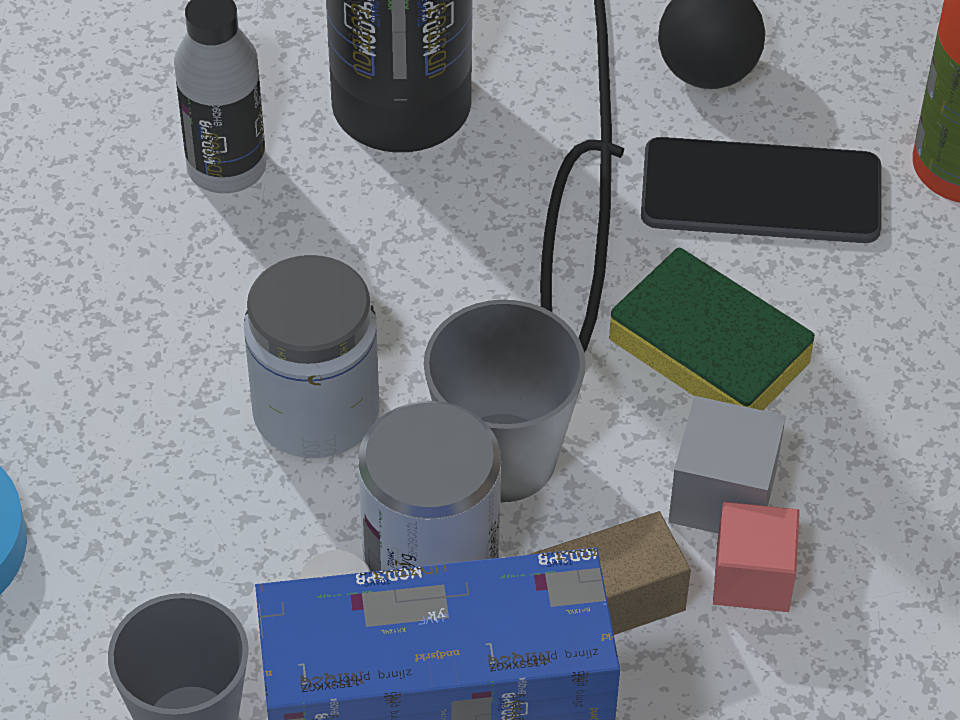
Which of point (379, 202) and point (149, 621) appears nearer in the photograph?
point (149, 621)

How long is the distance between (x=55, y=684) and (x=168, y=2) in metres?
0.507

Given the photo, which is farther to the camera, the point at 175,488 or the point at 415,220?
the point at 415,220

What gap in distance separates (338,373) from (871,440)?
0.311 meters

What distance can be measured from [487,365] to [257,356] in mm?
134

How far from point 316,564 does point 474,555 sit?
8.7 centimetres

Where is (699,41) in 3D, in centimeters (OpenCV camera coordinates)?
(13.4, -19.5, 164.0)

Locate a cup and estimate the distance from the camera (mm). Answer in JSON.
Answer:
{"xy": [511, 382], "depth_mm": 1512}

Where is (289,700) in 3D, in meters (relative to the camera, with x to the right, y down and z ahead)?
(-0.084, 0.150, 1.179)

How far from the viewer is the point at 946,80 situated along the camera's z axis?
156.8 cm

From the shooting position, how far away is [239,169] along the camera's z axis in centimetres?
161.9

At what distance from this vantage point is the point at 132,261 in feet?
5.251

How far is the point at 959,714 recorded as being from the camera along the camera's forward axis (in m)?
1.418

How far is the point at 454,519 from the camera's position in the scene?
4.491ft

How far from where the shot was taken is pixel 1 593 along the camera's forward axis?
1.459m

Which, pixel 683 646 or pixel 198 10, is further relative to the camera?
pixel 198 10

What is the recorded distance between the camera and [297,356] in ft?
4.717

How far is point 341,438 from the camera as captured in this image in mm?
1499
